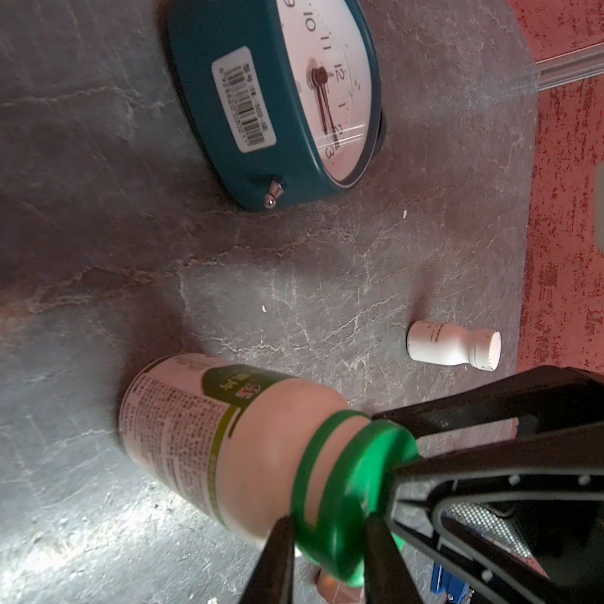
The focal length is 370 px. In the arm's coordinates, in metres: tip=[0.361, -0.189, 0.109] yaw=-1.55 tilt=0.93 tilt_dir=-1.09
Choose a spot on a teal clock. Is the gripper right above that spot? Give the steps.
Teal clock: pixel (273, 62)
Spot straight below the gripper: (326, 538)
Offset right in the picture ≈ 0.023 m (measured parallel to the ground, though from here the point appears left of the landing spot)
Offset up in the picture ≈ 0.131 m
Picture right, in the arm's axes = (cos(yaw), sin(yaw)) = (cos(-1.55), sin(-1.55)) = (0.021, -1.000)
Picture up, in the arm's axes = (-sin(yaw), cos(yaw)) = (1.000, 0.021)
Move = offset right × picture right + offset up × picture up = 0.023 × (0.021, -1.000) + 0.131 × (1.000, 0.021) = (0.131, -0.020) m
Goal = tip + move = (0.361, -0.189) + (0.131, -0.020) = (0.492, -0.209) m
Length of the move = √(0.131² + (-0.020)²) = 0.133 m
Lined up (within 0.02 m)? 0.133 ≥ 0.02, so no
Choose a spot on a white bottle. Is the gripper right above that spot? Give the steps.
White bottle: pixel (437, 342)
Spot straight below the gripper: (326, 538)
Offset right in the picture ≈ 0.234 m
Offset up in the picture ≈ 0.014 m
Picture right, in the arm's axes = (cos(yaw), sin(yaw)) = (cos(-1.55), sin(-1.55)) = (0.021, -1.000)
Picture up, in the arm's axes = (-sin(yaw), cos(yaw)) = (1.000, 0.021)
Move = offset right × picture right + offset up × picture up = 0.234 × (0.021, -1.000) + 0.014 × (1.000, 0.021) = (0.019, -0.234) m
Goal = tip + move = (0.361, -0.189) + (0.019, -0.234) = (0.380, -0.423) m
Length of the move = √(0.019² + (-0.234)²) = 0.235 m
Lined up (within 0.02 m)? 0.235 ≥ 0.02, so no
